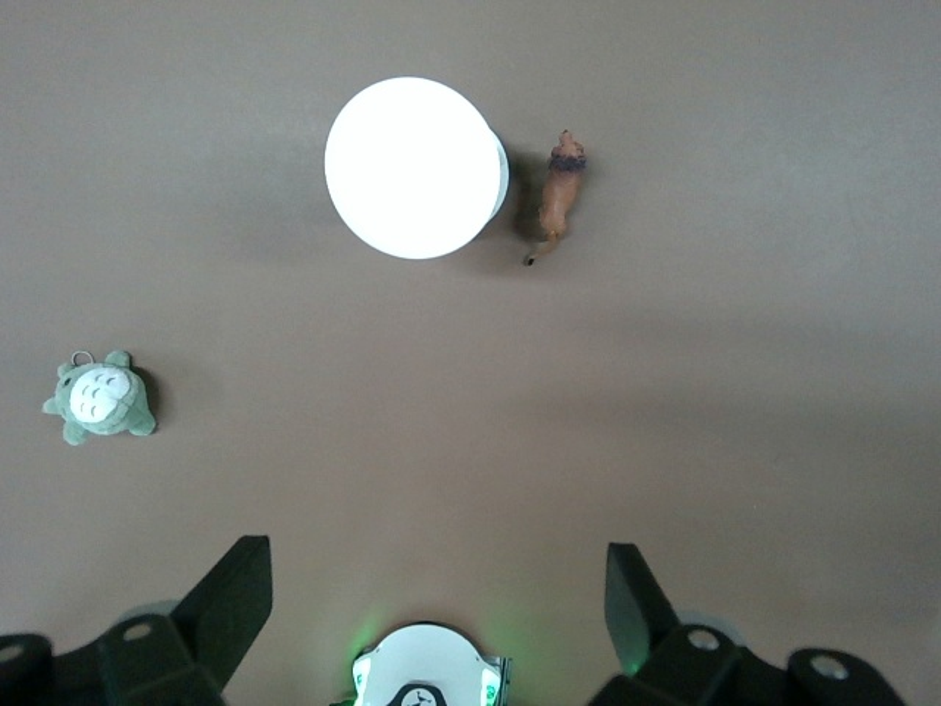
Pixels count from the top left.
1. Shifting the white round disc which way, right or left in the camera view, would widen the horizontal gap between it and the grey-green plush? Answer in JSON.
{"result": "right"}
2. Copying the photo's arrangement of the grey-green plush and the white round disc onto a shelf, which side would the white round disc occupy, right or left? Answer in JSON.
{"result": "right"}
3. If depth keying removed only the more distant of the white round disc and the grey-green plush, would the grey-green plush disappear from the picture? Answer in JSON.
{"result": "yes"}
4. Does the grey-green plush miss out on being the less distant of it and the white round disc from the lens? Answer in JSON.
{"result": "yes"}
